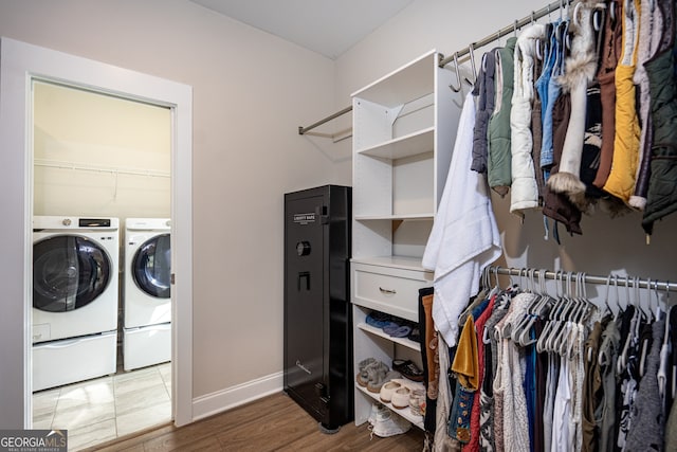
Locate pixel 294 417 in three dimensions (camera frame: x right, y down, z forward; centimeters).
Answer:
(-28, 123, 199)

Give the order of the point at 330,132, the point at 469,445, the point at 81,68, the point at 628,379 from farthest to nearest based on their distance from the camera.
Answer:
the point at 330,132 → the point at 81,68 → the point at 469,445 → the point at 628,379

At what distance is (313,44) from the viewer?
2.48 metres

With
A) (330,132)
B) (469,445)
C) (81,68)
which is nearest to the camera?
(469,445)

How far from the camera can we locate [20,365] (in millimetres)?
1508

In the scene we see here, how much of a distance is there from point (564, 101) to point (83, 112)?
12.2 ft

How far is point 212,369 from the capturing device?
2.05 metres

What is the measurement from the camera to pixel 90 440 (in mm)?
1815

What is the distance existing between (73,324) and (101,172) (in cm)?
141

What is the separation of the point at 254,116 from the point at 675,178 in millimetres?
2180

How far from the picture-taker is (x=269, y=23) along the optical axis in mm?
2225

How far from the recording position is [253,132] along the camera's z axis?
7.36ft

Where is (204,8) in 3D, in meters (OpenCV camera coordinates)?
(-0.88, -1.43, 2.04)

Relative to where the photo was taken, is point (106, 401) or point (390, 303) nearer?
point (390, 303)

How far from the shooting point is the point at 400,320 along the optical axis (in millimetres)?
1863

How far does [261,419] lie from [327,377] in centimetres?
54

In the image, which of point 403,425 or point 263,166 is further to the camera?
point 263,166

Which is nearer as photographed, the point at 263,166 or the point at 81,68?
the point at 81,68

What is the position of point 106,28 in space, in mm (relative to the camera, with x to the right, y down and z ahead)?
(-1286, -1095, 1719)

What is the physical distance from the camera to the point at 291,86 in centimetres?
245

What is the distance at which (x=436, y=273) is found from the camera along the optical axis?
1.26 meters

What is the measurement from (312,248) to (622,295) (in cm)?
149

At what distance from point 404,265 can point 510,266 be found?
1.66 ft
